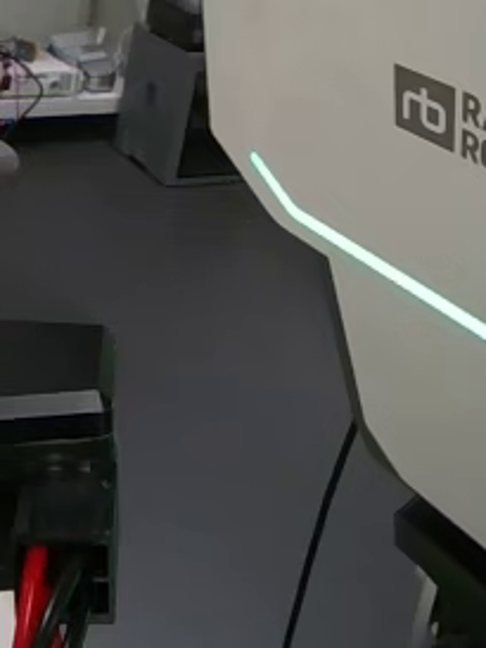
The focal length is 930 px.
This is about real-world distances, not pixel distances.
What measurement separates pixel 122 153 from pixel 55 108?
0.319 m

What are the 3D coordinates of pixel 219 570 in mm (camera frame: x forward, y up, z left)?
(1815, -451, 46)

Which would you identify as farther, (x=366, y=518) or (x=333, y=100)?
(x=366, y=518)

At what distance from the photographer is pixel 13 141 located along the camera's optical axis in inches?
134.75

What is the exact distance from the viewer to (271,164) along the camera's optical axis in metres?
0.261

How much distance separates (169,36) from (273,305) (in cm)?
108.5

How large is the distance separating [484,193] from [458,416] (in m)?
0.088

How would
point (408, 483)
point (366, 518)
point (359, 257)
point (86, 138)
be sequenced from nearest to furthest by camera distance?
point (359, 257) < point (408, 483) < point (366, 518) < point (86, 138)

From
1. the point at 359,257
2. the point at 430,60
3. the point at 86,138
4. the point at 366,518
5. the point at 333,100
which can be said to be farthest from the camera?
the point at 86,138

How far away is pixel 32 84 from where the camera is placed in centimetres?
330.7

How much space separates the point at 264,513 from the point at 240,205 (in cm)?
159.7

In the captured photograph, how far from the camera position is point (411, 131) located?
0.680 feet

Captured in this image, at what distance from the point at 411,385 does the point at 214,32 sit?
11.7 centimetres

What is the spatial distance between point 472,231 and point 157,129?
124.90 inches

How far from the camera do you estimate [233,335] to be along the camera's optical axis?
2547mm

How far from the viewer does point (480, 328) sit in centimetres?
22.9

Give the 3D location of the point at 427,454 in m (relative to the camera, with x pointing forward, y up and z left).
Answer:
(0.298, -0.039, -0.056)

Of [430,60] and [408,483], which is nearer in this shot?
[430,60]

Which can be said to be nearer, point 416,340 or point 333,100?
point 333,100

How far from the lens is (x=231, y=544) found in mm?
1882

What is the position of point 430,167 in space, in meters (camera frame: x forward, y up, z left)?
(0.208, 0.035, -0.042)

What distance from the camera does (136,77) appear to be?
331.5 cm

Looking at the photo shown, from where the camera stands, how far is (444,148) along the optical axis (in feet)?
0.661
